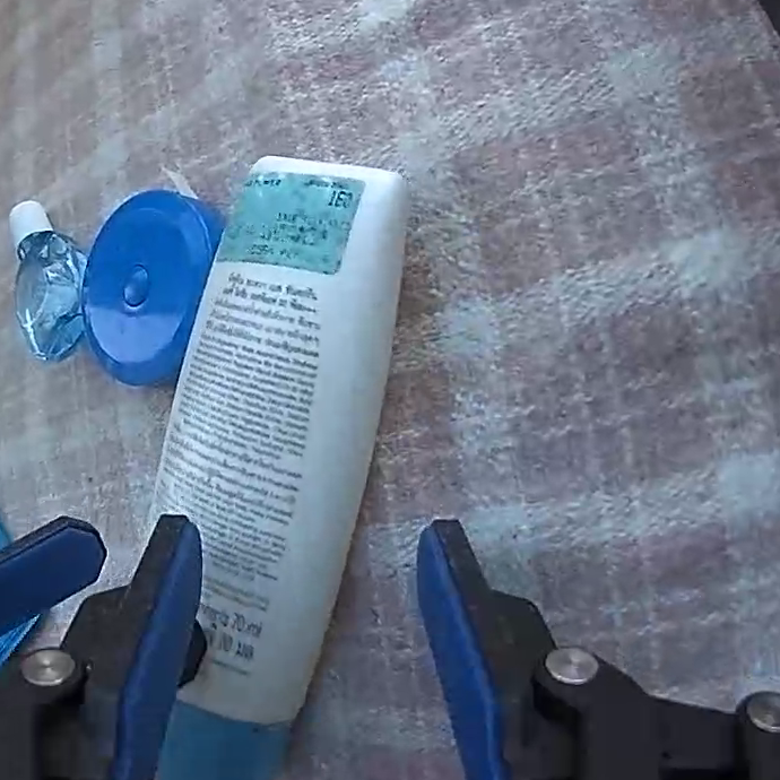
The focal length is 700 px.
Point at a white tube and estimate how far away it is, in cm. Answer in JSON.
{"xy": [280, 389], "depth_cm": 12.5}
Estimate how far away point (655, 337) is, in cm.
11.0
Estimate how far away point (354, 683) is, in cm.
13.9
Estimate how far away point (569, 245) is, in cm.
12.0
